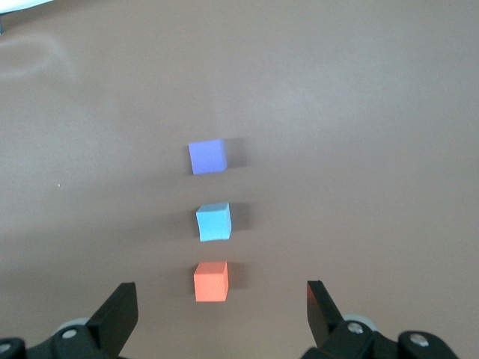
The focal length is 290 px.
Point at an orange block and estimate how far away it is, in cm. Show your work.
Position in the image: (210, 281)
Opposite edges: (211, 262), (211, 301)
Apparent size = 301 − 262 = 39 px
Actual size ≈ 8.2 cm
Depth = focal length × actual size ÷ apparent size = 290 × 8.2 ÷ 39 = 61.0 cm
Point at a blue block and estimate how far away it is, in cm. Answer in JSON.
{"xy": [213, 222], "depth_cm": 56.8}
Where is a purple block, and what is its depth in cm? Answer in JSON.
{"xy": [207, 157], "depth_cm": 54.5}
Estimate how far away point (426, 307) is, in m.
0.636
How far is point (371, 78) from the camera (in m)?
0.555
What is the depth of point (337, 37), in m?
0.545
